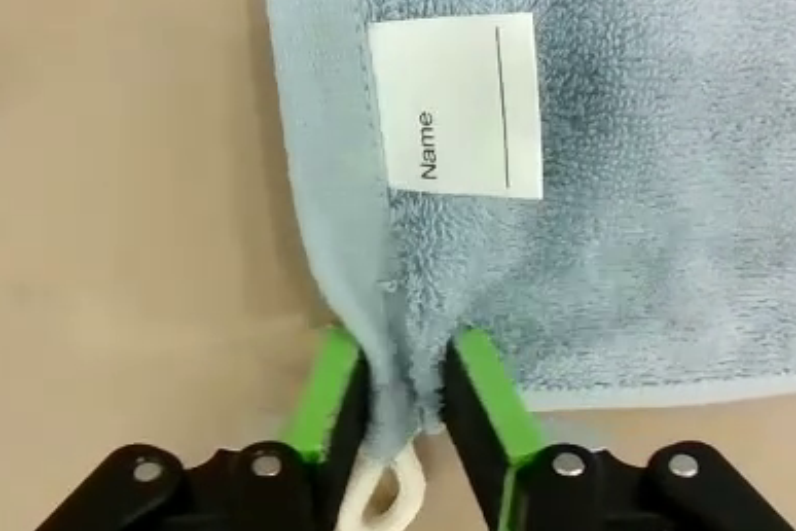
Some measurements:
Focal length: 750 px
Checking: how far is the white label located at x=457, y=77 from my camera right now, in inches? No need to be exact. 5 in.
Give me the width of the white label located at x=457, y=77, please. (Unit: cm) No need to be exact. 3 cm.
